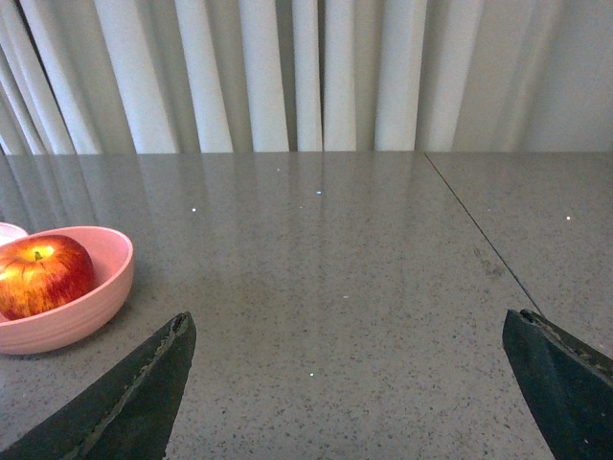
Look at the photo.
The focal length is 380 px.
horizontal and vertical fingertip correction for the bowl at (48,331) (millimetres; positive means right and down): -186, 117
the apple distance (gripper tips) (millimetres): 277
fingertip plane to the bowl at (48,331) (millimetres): 115
